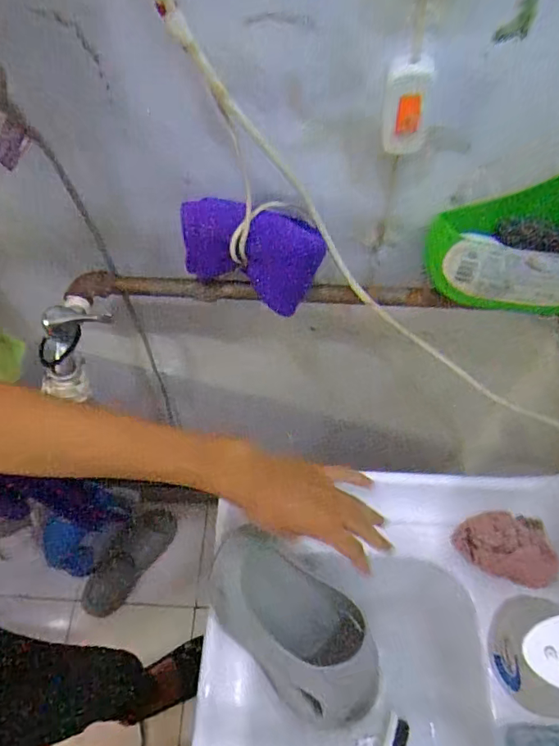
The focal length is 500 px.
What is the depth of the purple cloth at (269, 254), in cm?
49.0
